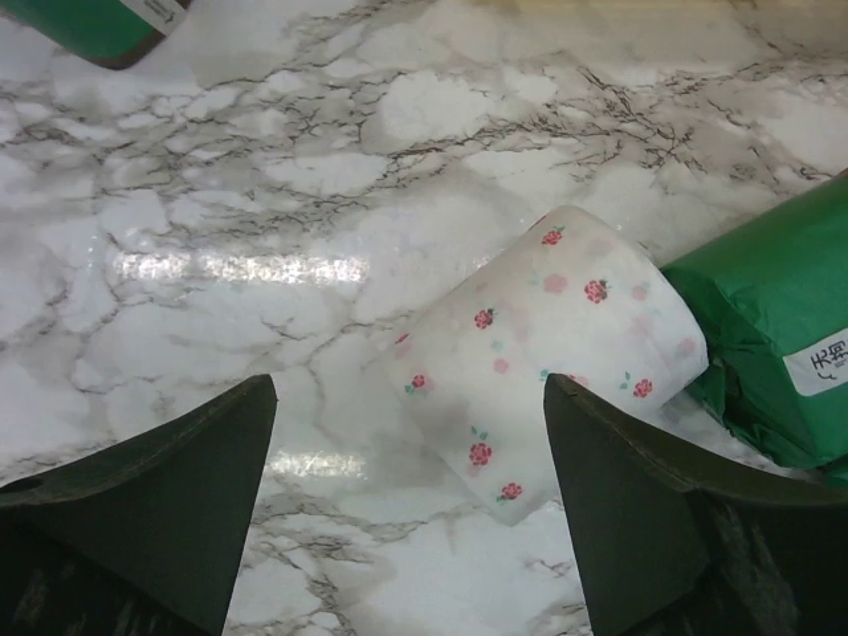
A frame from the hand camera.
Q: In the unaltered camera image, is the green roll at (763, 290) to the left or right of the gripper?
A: right
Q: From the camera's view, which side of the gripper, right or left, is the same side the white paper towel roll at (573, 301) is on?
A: right
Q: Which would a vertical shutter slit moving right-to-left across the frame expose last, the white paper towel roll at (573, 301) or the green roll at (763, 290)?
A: the white paper towel roll
